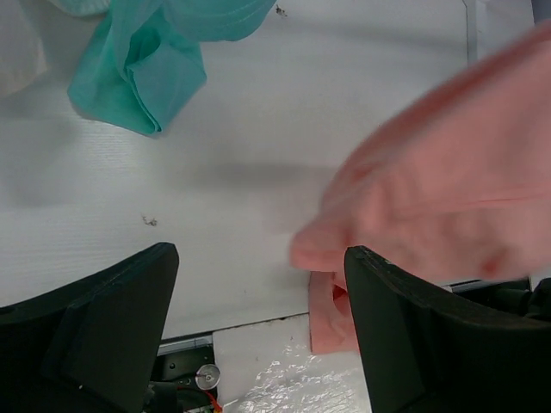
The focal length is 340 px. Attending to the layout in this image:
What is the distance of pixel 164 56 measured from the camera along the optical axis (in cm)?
36.0

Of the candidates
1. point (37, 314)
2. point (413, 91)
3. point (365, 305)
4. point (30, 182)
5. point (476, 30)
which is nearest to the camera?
point (37, 314)

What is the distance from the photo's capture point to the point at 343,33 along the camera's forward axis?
1.710ft

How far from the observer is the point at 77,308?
0.075 meters

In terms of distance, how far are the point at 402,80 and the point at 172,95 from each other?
0.381 metres

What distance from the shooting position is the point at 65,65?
14.81 inches

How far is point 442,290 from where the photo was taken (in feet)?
0.294

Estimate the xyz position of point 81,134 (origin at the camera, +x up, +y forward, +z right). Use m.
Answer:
(0.087, 0.378, -0.216)

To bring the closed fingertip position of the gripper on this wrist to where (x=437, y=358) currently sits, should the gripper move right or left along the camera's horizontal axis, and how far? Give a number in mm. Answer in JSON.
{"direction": "right", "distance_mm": 39}

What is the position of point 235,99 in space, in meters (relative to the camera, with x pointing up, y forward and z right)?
(0.150, 0.450, -0.049)

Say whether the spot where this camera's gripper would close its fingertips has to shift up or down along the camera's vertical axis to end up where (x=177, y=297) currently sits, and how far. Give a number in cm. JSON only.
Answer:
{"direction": "down", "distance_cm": 8.6}

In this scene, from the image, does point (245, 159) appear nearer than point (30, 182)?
No

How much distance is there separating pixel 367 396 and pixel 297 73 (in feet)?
1.581

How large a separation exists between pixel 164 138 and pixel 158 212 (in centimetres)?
9.0

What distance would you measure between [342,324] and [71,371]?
430 millimetres

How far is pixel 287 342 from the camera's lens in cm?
44.9

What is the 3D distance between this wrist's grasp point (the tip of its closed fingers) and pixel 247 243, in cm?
29.3

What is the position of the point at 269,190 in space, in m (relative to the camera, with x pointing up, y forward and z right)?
(0.028, 0.458, -0.003)

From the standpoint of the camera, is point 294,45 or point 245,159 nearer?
point 245,159

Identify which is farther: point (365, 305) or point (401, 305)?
point (365, 305)

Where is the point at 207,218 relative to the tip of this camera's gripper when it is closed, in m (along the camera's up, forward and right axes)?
(0.008, 0.274, -0.076)

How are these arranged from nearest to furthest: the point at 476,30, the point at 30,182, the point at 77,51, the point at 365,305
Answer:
1. the point at 365,305
2. the point at 30,182
3. the point at 77,51
4. the point at 476,30

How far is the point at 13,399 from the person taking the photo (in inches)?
2.41

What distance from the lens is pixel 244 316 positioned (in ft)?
1.417

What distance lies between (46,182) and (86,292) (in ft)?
1.125

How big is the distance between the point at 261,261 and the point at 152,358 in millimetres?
325

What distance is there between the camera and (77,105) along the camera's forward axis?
364 millimetres
